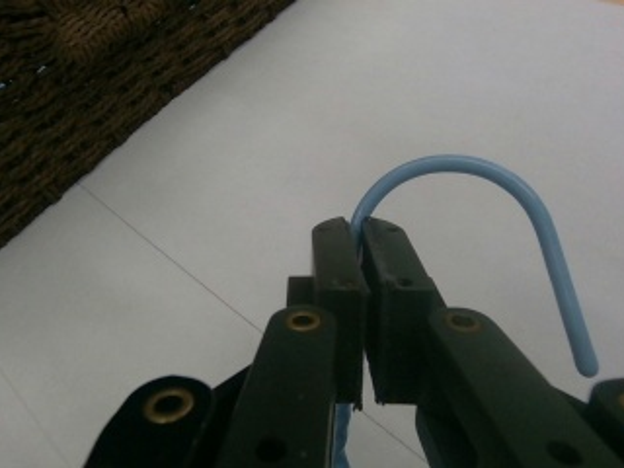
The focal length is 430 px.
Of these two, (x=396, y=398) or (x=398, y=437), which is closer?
(x=396, y=398)

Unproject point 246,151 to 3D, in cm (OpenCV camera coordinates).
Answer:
(-3.9, -5.0, 25.5)

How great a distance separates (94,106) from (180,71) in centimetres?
6.2

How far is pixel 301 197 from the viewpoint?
0.230 meters

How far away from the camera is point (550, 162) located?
21.5 centimetres

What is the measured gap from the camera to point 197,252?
222 millimetres

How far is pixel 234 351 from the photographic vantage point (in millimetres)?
191

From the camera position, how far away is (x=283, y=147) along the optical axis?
0.825ft

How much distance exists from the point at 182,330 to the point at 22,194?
5.14 inches

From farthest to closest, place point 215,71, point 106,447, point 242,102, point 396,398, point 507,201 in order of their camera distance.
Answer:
point 215,71 > point 242,102 > point 507,201 > point 396,398 > point 106,447

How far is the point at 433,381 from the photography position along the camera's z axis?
72 mm

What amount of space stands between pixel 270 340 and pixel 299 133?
20.4 centimetres

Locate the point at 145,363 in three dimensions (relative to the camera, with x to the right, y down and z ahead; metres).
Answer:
(-0.077, 0.060, 0.195)

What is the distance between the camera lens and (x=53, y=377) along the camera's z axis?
0.199 m

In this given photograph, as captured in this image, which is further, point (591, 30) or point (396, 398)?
point (591, 30)

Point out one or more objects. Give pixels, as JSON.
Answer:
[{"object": "hook", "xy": [490, 176]}]

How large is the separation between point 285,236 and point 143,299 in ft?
0.256

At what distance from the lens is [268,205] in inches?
9.09
